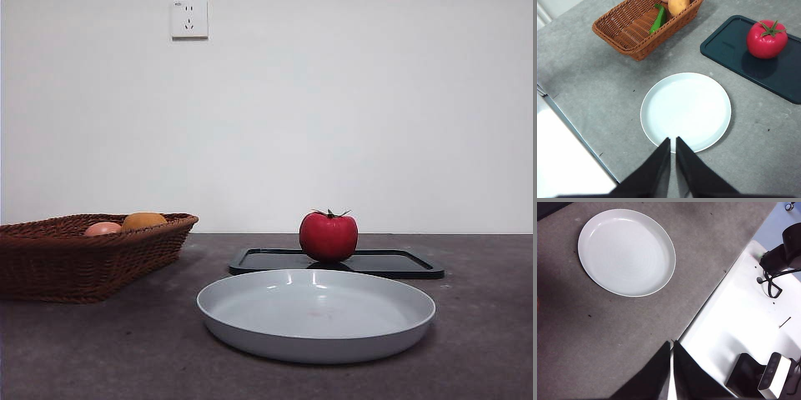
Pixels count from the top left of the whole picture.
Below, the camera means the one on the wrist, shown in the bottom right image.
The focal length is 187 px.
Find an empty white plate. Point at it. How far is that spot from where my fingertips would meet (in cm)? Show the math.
Where the fingertips would meet: at (673, 346), depth ≈ 12.3 cm
Empty white plate: at (627, 251), depth ≈ 38.0 cm
Forward = object depth - fingertip depth = 38.0 - 12.3 = 25.7 cm
Right of the fingertips ≈ -9.2 cm
Down from the fingertips ≈ -13.0 cm
Distance = √(forward² + right² + down²) = √(25.7² + (-9.2)² + (-13.0)²) = 30.2 cm
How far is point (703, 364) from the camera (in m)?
0.379
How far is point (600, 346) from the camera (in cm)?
32.0
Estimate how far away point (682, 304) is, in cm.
39.9
